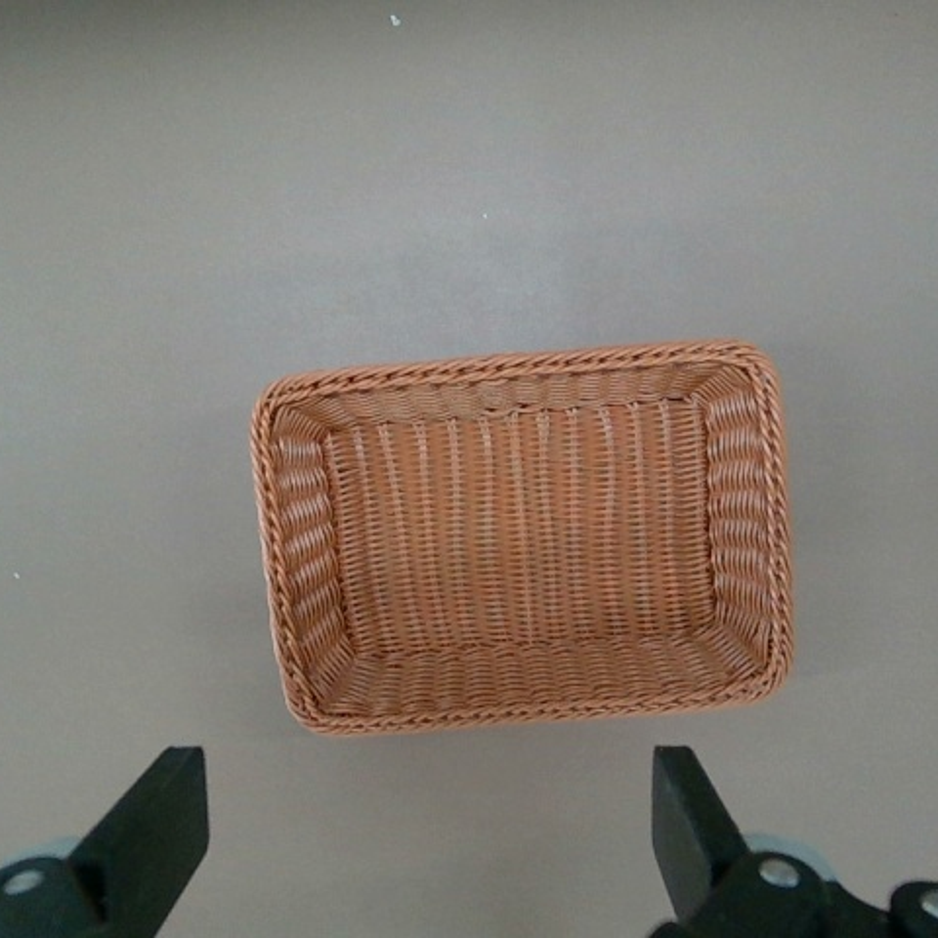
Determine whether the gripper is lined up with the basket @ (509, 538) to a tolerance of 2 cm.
no

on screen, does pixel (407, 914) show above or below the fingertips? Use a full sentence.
Pixel (407, 914) appears below the fingertips in the shot.

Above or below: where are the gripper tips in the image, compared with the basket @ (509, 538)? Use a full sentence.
In the image, the gripper tips are below the basket @ (509, 538).

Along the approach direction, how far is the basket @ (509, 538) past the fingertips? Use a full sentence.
Projected onto the approach axis, the distance from the fingertips to the basket @ (509, 538) comes to 39.1 cm.

